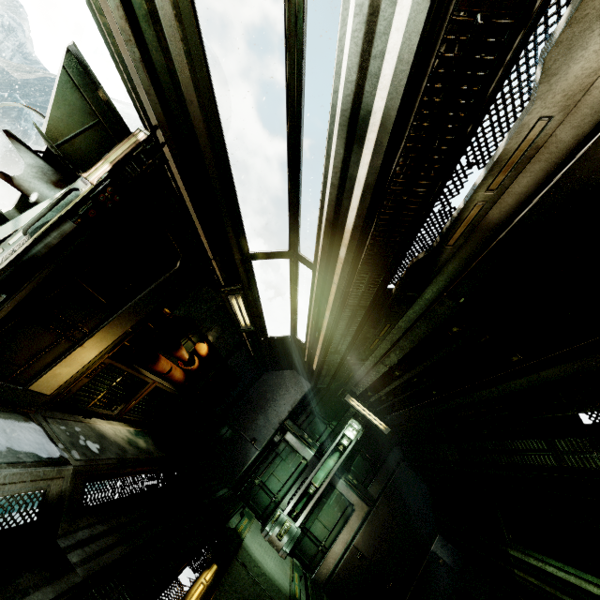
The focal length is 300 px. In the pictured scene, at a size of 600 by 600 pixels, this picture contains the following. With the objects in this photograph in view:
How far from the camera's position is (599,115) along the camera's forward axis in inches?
73.4

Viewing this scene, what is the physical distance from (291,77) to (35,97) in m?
68.1

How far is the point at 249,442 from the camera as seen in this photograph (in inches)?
383

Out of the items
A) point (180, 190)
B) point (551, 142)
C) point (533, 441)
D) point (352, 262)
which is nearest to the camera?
point (551, 142)

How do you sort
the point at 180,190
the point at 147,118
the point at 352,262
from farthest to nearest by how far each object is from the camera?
the point at 352,262 > the point at 180,190 > the point at 147,118

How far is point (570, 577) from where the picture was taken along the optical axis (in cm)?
452

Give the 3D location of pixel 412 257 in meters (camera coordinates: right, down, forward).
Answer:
(1.33, -0.51, 3.56)

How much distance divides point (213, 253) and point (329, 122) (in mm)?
2493

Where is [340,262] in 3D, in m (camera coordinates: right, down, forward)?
(0.51, -0.48, 3.77)

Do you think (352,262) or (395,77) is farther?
(352,262)

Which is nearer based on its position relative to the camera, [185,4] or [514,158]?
[185,4]

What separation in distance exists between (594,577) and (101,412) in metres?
7.44

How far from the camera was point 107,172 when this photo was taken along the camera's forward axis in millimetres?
2395

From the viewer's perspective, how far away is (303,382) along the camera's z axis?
418 inches

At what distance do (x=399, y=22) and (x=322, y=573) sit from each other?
1125 centimetres

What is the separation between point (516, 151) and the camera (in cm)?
220

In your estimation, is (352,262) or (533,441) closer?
(352,262)

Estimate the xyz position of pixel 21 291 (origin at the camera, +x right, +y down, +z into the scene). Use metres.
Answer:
(-2.22, -0.07, 2.39)

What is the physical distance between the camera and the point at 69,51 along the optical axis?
2.52 m

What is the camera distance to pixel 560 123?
200 centimetres

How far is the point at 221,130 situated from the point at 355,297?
2.74 m

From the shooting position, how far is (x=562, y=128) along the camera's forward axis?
6.63 feet

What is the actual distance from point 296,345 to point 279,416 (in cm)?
339
